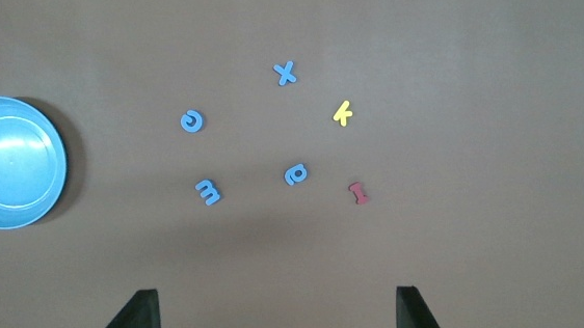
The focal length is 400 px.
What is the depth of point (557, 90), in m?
0.57
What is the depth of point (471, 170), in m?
0.59
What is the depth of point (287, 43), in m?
0.59
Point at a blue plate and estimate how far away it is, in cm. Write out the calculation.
Position in the image: (18, 153)
Edges: (18, 100), (18, 227)
Span in the image = 227 - 100 = 127 px
Real span ≈ 19.3 cm
Depth = focal length * real span / span in the image = 400 * 19.3 / 127 = 60.8 cm
